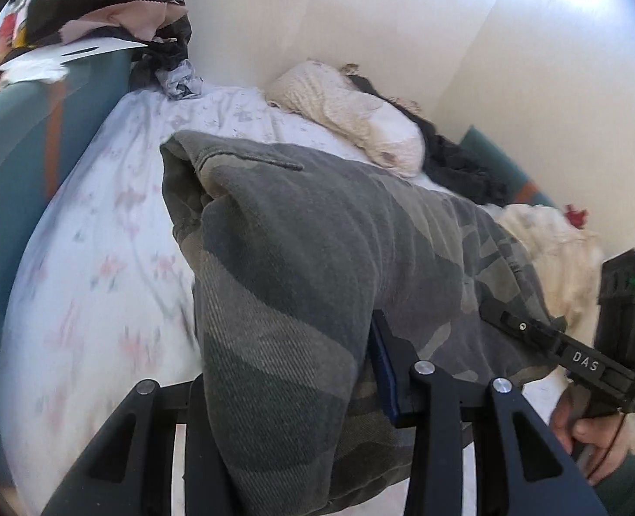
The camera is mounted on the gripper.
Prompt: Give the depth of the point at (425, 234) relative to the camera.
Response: 13.9cm

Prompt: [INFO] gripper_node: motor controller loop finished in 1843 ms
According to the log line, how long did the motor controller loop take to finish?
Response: The motor controller loop took 1843 ms to finish.

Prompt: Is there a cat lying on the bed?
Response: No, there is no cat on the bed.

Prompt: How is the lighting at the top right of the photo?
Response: Bright, slightly washed out

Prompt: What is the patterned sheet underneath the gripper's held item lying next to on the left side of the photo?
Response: It is next to a teal panel with a brown stripe.

